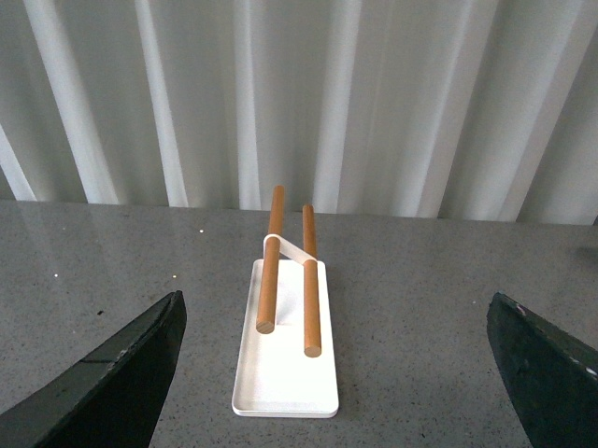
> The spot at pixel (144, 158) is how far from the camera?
Its depth is about 72.0 centimetres.
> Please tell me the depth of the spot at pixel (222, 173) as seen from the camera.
The spot at pixel (222, 173) sits about 73.8 centimetres away.
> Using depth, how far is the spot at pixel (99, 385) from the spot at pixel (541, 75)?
Around 69.6 centimetres.
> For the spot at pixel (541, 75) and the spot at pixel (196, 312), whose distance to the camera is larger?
The spot at pixel (541, 75) is the farther one.
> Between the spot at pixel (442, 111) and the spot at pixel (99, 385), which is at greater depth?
That would be the spot at pixel (442, 111).
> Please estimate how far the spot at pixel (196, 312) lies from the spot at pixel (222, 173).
Looks like 33.8 centimetres.
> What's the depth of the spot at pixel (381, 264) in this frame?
It's 59.1 centimetres away.
